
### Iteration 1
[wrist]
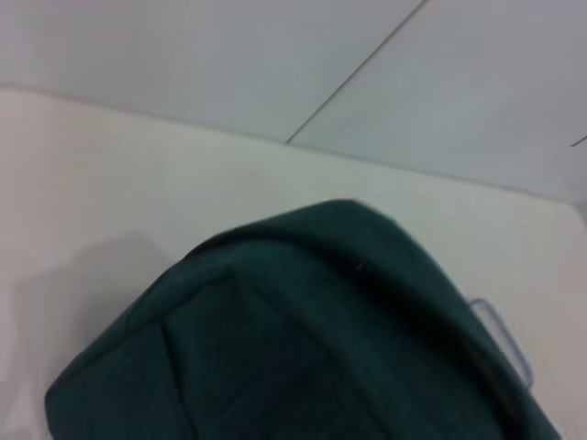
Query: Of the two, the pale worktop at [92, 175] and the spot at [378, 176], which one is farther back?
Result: The spot at [378, 176]
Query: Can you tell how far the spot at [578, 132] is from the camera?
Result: Roughly 66.6 centimeters

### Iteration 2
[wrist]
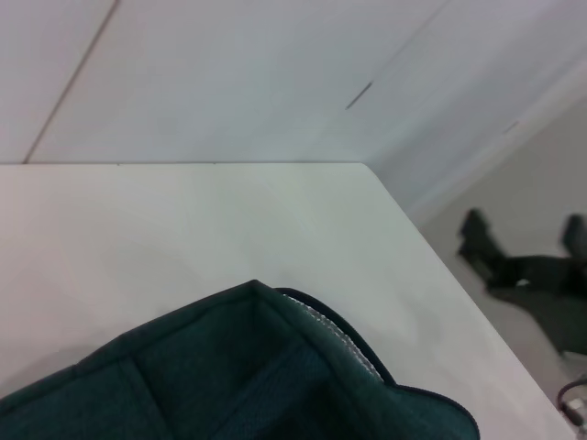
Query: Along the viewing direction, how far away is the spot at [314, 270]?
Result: Roughly 62.4 centimeters
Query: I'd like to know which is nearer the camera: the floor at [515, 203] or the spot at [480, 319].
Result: The spot at [480, 319]
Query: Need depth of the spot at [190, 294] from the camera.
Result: Roughly 47.6 centimeters
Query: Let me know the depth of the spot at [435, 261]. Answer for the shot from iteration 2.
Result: Roughly 85.5 centimeters

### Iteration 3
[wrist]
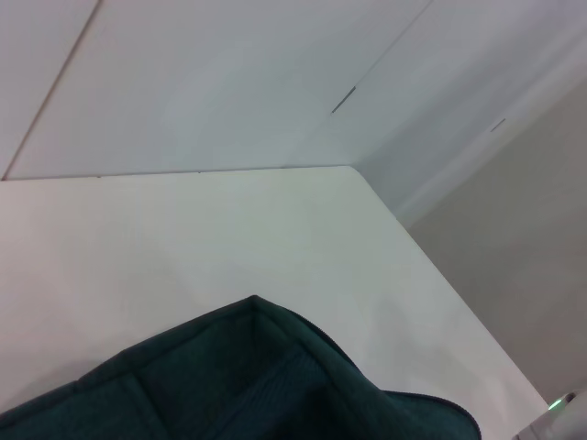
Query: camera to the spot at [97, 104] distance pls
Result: Roughly 42.8 centimeters
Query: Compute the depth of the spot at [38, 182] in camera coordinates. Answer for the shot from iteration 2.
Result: Roughly 44.1 centimeters
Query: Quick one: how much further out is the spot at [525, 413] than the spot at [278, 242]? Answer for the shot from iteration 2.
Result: Roughly 13.5 centimeters
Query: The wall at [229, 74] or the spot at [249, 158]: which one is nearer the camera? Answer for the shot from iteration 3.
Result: The wall at [229, 74]
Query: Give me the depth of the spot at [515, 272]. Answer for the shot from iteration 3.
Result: Roughly 144.5 centimeters
